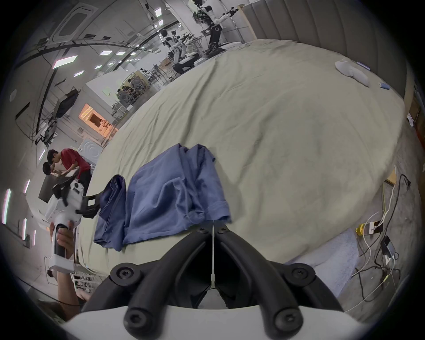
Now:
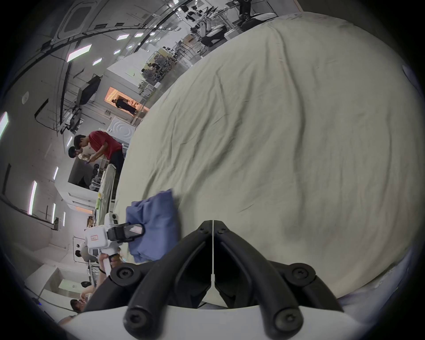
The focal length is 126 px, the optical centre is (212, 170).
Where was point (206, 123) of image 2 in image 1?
[139, 150]
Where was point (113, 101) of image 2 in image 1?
[86, 119]
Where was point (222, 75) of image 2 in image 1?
[161, 110]
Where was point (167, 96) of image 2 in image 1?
[128, 123]
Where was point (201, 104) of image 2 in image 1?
[141, 135]
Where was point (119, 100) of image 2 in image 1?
[92, 119]
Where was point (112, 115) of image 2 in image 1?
[84, 133]
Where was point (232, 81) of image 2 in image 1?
[163, 116]
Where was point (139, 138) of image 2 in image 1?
[103, 160]
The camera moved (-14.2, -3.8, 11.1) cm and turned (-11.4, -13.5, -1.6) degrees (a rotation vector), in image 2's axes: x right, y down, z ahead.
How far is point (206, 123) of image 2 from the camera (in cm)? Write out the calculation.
Match in image 1: (139, 150)
Lens distortion: too large to triangulate
Estimated depth ≈ 30.8 cm
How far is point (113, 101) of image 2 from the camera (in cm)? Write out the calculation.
Match in image 1: (86, 119)
Lens distortion: too large to triangulate
Estimated depth ≈ 502.4 cm
